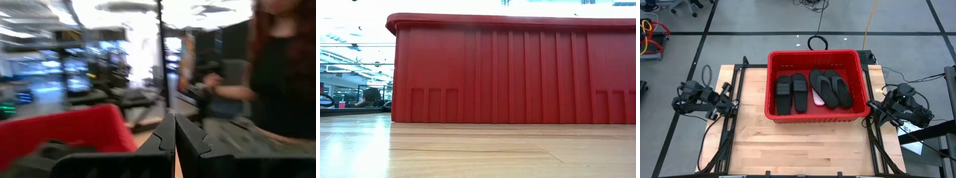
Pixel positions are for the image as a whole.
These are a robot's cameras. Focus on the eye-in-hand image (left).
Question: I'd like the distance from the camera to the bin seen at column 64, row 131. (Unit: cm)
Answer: That's 67.4 cm.

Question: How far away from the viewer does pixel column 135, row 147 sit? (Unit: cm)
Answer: Maybe 37.7 cm.

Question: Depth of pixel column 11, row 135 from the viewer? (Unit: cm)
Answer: It's roughly 59.4 cm from the lens.

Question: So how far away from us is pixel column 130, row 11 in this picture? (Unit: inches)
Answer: Estimated at 185.2 in.

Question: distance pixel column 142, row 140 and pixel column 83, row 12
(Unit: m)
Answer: Somewhere around 5.036 m.

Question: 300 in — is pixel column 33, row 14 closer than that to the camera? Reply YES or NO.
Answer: YES.

